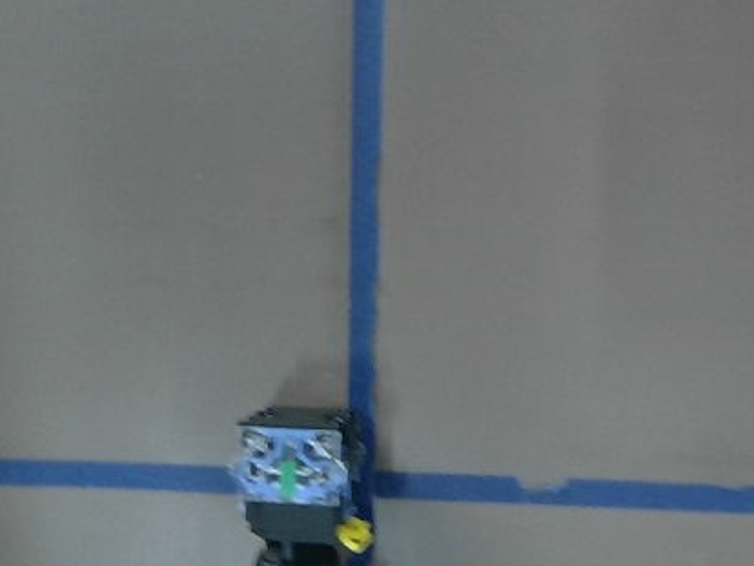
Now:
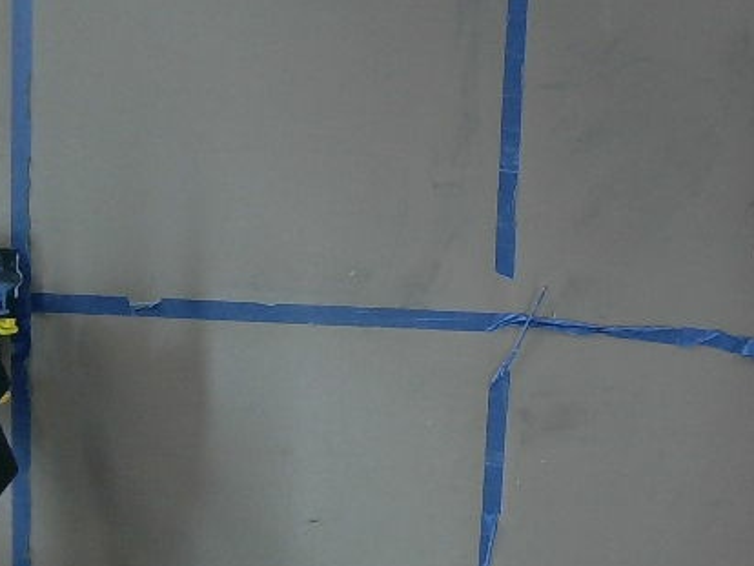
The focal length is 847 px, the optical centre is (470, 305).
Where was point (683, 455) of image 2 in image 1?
out of view
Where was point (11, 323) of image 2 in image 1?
[365, 530]
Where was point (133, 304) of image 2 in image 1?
[527, 488]
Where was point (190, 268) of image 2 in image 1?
[612, 434]
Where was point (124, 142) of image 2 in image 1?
[516, 251]
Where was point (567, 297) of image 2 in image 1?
out of view
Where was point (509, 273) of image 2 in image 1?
out of view
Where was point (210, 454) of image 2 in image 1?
out of view
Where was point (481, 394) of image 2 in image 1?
out of view
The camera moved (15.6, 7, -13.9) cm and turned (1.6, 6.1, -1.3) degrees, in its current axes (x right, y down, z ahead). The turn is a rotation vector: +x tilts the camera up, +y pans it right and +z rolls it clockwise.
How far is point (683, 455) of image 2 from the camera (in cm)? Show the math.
Same point in image 1: out of view, so can't triangulate
Depth: about 43.4 cm
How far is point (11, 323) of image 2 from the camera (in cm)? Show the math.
Same point in image 1: (365, 530)
Lens distortion: small
Corrected for the turn = (365, 530) rotated by (-1.6, -6.1, 1.3) degrees = (265, 557)
Shift in x = 265 - 11 = 254 px
Pixels from centre = 265 - 470 = -205 px
Depth = (focal length * move right - pixels from centre * move ahead) / shift = (847 * 15.6 - (-205) * (-13.9)) / 254 = (13213.2 - 2849.5) / 254 = 10363.7 / 254 = 40.8 cm
